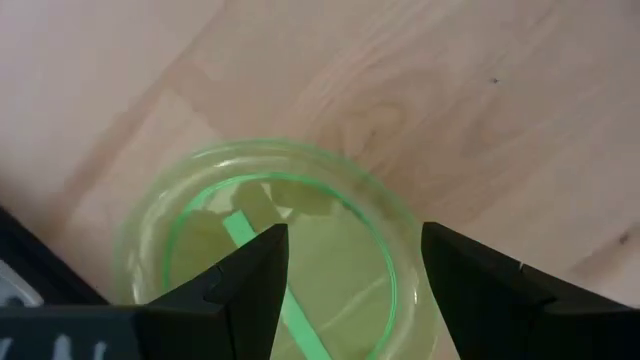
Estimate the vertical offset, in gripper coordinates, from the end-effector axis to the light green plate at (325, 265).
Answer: down 3.7 centimetres
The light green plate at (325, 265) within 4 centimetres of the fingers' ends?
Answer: no
